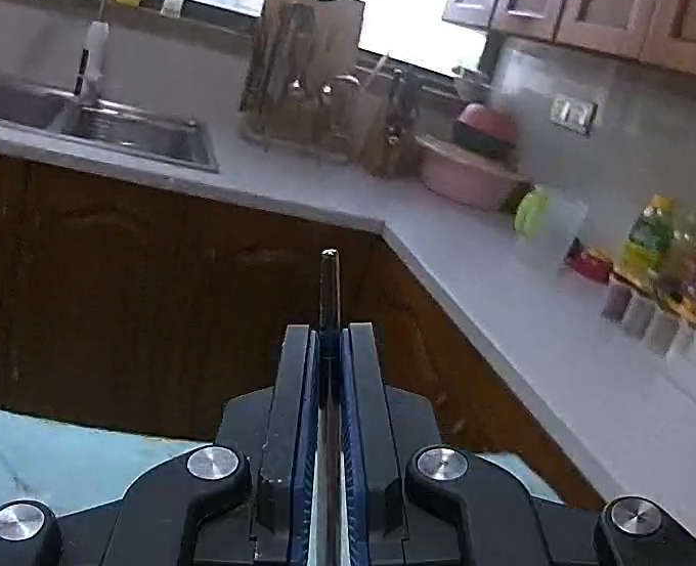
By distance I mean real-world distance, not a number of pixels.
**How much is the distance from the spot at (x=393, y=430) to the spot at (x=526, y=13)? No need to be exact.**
Around 1.5 metres.

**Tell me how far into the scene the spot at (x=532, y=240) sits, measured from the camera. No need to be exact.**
Close to 1.3 metres.

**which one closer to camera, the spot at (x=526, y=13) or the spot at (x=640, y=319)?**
Looks like the spot at (x=640, y=319).

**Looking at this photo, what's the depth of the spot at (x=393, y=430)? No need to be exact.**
Depth: 0.1 metres.

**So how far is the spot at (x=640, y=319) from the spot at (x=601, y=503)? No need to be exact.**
Just about 0.5 metres.

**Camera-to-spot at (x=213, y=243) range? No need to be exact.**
It's 1.2 metres away.

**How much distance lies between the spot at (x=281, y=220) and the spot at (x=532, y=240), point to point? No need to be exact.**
The distance is about 0.5 metres.

